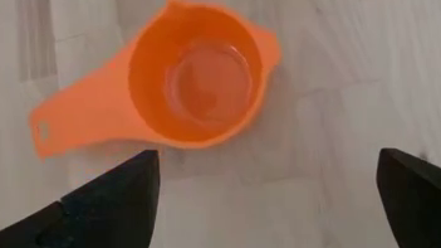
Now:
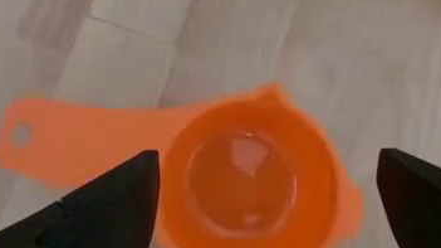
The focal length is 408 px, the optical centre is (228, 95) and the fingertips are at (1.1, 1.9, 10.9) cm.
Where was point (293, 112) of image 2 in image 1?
[193, 7]
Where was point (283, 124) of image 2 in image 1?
[197, 20]
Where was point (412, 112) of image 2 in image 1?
out of view
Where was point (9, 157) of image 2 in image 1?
[46, 147]
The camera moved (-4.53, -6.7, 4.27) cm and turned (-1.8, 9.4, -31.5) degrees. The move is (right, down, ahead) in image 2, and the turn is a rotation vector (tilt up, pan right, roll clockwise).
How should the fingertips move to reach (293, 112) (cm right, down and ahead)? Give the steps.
In image 1: (193, 7)
Lens distortion: small
With the camera's turn undone = (193, 7) rotated by (1.8, -9.4, 31.5) degrees = (184, -31)
Parallax in y = -31 − 112 = -143 px
Pixels from centre = -31 − 95 = -126 px
Depth = (focal length × move down − pixels from centre × move ahead) ÷ parallax = (408 × (-6.7) − (-126) × 4.27) ÷ (-143) = (-2733.6 − (-538.02)) ÷ (-143) = -2195.58 ÷ (-143) = 15.4 cm
Right of the camera = (x − centre x) × depth ÷ focal length = (293 − 228) × 15.4 ÷ 408 = 2.5 cm
Down from the camera = (y − centre y) × depth ÷ focal length = (112 − 95) × 15.4 ÷ 408 = 0.6 cm
Offset = (right, down, depth) − fingertips = (2.5, 0.6, 15.4) − (1.1, 1.9, 10.9) = (1.4, -1.3, 4.5) cm
Between the fingers? no
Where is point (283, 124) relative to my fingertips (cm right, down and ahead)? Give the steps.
In image 1: (197, 20)
Lens distortion: small
With the camera's turn undone = (197, 20) rotated by (1.8, -9.4, 31.5) degrees = (180, -18)
Parallax in y = -18 − 124 = -142 px
Pixels from centre = -18 − 95 = -113 px
Depth = (focal length × move down − pixels from centre × move ahead) ÷ parallax = (408 × (-6.7) − (-113) × 4.27) ÷ (-142) = (-2733.6 − (-482.51)) ÷ (-142) = -2251.09 ÷ (-142) = 15.9 cm
Right of the camera = (x − centre x) × depth ÷ focal length = (283 − 228) × 15.9 ÷ 408 = 2.1 cm
Down from the camera = (y − centre y) × depth ÷ focal length = (124 − 95) × 15.9 ÷ 408 = 1.1 cm
Offset = (right, down, depth) − fingertips = (2.1, 1.1, 15.9) − (1.1, 1.9, 10.9) = (1.0, -0.8, 5.0) cm
Between the fingers? no
